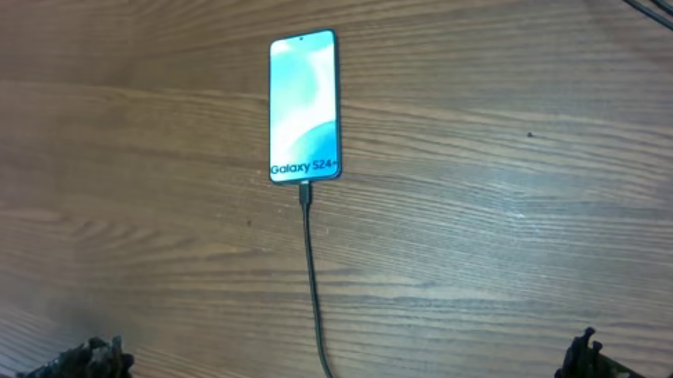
- Is the surface at [73, 115] farther from the camera than the surface at [265, 178], or is it the other way around?
- the surface at [73, 115]
- Can you measure the surface at [265, 178] to the surface at [155, 290]?
- 6.7 inches
- Find the distance between the surface at [86, 105] and the camera.
- 22.1 inches
- Report the depth value at the surface at [164, 196].
- 19.6 inches
- From where this photo was taken, how far away is the surface at [330, 4]?
- 19.0 inches
- From the surface at [73, 115], how far is the surface at [164, 196]?
- 7.2 inches
- Which one is farther, camera-wise: the surface at [155, 290] or the surface at [581, 249]?
- the surface at [155, 290]
